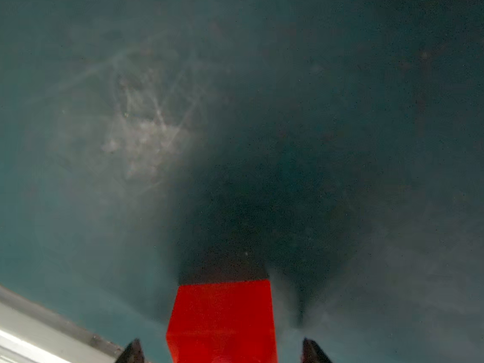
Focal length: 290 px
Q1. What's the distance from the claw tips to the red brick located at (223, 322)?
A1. around 2.1 centimeters

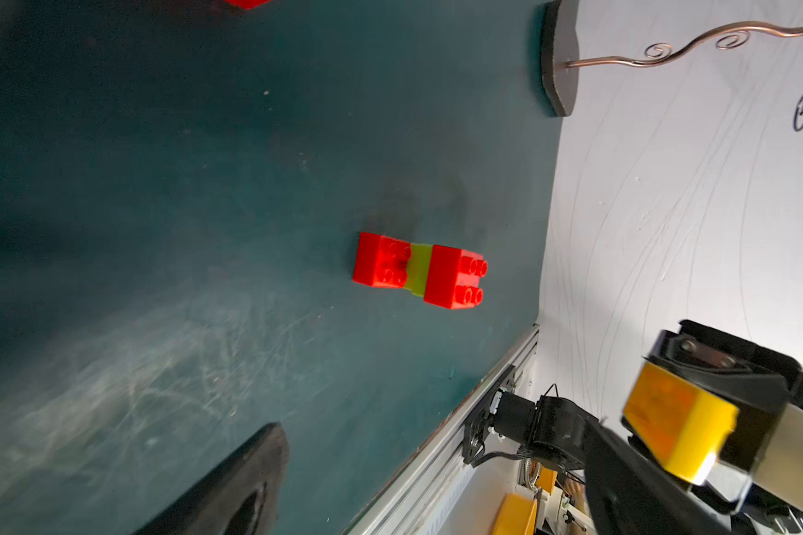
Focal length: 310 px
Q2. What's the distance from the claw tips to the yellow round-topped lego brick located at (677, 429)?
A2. around 10.4 centimeters

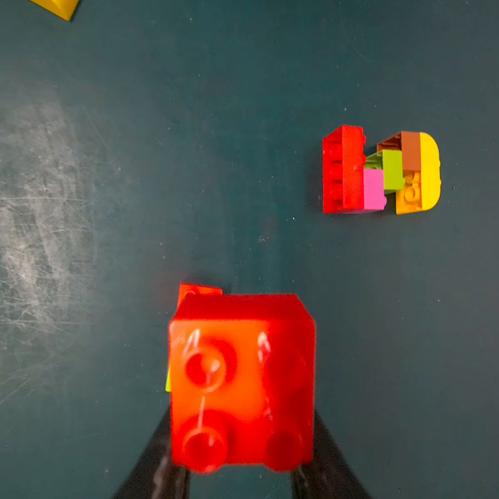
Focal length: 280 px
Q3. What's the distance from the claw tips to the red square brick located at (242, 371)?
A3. around 3.8 centimeters

